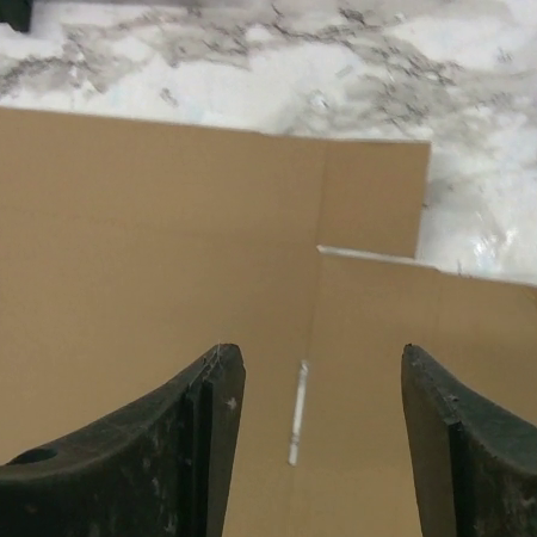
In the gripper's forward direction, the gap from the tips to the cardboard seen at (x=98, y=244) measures 13.2 centimetres.
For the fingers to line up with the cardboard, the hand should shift 13.5 centimetres left.
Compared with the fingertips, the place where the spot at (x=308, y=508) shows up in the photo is lower.
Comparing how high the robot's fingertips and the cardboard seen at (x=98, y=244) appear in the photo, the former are lower.
